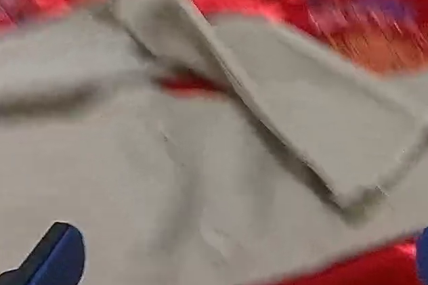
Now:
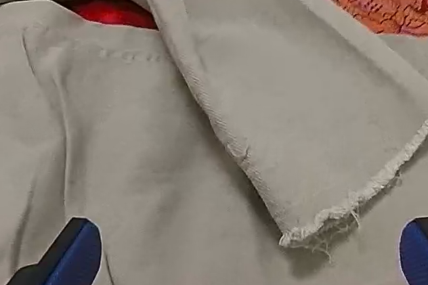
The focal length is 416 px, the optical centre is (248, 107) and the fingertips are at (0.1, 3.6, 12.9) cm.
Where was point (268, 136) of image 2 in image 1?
[320, 147]
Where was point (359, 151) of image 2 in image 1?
[378, 150]
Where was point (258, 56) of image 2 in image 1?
[304, 103]
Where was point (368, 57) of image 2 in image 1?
[378, 94]
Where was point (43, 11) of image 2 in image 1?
[141, 91]
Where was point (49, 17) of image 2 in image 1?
[147, 95]
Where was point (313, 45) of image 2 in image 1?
[339, 91]
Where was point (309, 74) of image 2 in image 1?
[340, 109]
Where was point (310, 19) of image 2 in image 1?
[335, 74]
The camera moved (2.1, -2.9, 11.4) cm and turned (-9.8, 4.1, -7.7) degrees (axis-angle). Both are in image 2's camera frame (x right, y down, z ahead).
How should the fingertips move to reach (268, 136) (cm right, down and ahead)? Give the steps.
Match in image 1: (320, 147)
Lens distortion: small
Without the rotation = (320, 147) rotated by (9.8, -4.1, 7.7) degrees = (288, 83)
Parallax in y = 83 - 136 = -53 px
Pixels from centre = 83 - 107 = -24 px
Depth = (focal length × move down - pixels from centre × move ahead) / parallax = (416 × (-2.9) - (-24) × 11.4) / (-53) = (-1206.4 - (-273.6)) / (-53) = -932.8 / (-53) = 17.6 cm
Right of the camera = (x - centre x) × depth / focal length = (268 - 248) × 17.6 / 416 = 0.8 cm
Down from the camera = (y - centre y) × depth / focal length = (136 - 107) × 17.6 / 416 = 1.2 cm
Offset = (right, down, depth) - fingertips = (0.8, 1.2, 17.6) - (0.1, 3.6, 12.9) = (0.7, -2.4, 4.7) cm
If I closed now, would that point be between the fingertips? no
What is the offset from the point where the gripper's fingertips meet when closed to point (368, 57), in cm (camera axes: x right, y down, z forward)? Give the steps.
Match in image 1: (378, 94)
Lens distortion: too large to triangulate
Depth by eye ≈ 23.6 cm
Right of the camera ≈ 7.0 cm
Down from the camera ≈ -2.9 cm
Offset = (right, down, depth) - fingertips = (7.0, -2.9, 23.6) - (0.1, 3.6, 12.9) = (6.9, -6.5, 10.7) cm
If I closed now, would that point be between the fingertips? no
